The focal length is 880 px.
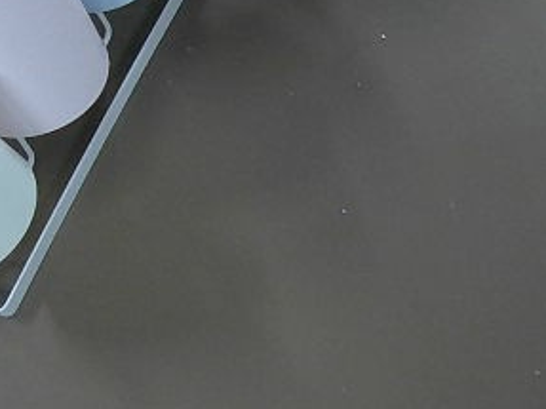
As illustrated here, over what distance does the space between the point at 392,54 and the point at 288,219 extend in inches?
4.67

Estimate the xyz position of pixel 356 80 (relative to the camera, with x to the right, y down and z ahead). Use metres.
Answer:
(0.049, -0.072, 0.515)

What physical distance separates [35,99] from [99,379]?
0.153 metres

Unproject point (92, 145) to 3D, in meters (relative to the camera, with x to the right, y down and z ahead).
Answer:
(-0.101, -0.033, 0.504)

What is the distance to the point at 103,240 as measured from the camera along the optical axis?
19.44 inches

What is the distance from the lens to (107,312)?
0.480 m

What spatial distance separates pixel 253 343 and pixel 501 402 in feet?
0.433

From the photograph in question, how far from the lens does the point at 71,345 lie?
47.6cm

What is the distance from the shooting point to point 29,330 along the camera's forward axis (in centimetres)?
48.0

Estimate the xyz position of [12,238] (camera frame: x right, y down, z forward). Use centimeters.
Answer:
(-11.5, 1.5, 40.2)

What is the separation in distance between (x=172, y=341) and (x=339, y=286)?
9.4 centimetres

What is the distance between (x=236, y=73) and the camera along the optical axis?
1.712 feet

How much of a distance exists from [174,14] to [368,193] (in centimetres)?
16.2

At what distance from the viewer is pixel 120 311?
48.0cm

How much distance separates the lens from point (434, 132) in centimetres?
50.1

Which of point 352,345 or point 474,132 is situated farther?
point 474,132

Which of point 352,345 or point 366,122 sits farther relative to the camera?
point 366,122

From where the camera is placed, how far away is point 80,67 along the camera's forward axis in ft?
1.365

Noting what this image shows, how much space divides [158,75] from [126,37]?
1.26 inches

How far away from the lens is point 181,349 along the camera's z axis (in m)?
0.471

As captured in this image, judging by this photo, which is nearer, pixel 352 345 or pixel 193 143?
pixel 352 345
